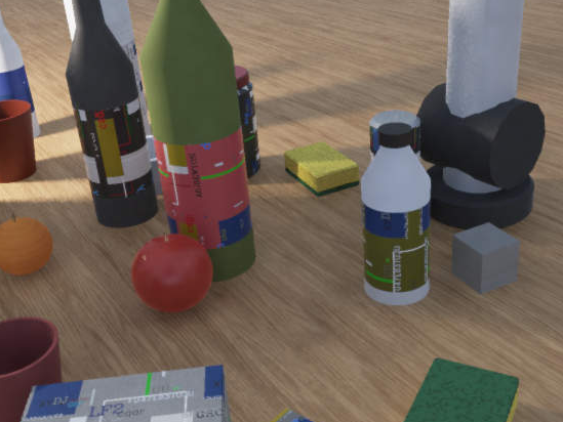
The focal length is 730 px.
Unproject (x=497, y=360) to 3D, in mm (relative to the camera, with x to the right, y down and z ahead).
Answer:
(183, 126, 618)

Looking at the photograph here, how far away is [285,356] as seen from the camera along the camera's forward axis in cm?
64.5

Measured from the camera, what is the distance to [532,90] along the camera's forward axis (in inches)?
46.85

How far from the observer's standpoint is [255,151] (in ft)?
3.171

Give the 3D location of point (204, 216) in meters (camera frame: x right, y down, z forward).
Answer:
(-0.076, 0.006, 0.724)

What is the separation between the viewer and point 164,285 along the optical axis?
677 mm

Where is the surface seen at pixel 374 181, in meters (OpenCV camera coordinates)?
(0.084, -0.026, 0.653)

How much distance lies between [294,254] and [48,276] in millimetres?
268

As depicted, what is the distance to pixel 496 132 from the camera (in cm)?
74.7

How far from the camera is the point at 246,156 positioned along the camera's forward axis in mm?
953

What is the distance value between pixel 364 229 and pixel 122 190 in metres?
0.320

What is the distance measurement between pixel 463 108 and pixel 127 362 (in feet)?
1.408

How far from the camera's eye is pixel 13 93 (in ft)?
3.715

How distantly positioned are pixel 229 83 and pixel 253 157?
0.284m

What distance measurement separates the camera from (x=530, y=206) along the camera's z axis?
822 mm

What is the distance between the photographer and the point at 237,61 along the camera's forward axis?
1472 mm
